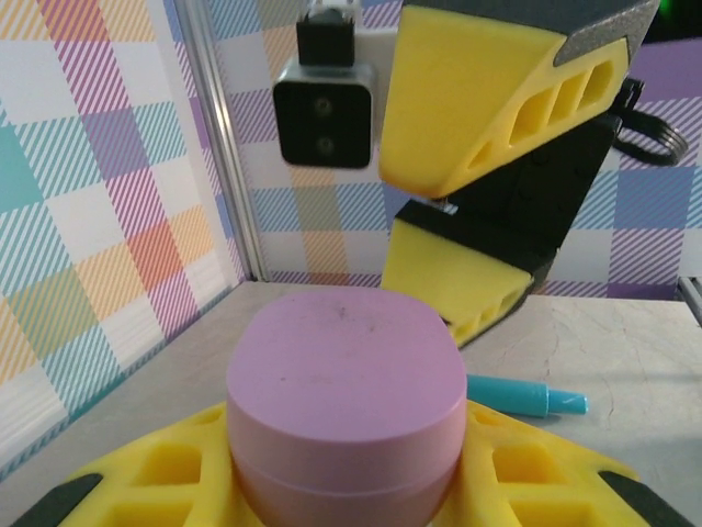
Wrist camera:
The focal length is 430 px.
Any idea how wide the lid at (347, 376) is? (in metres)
Something like 0.035m.
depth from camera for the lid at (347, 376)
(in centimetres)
It's about 6.3cm away.
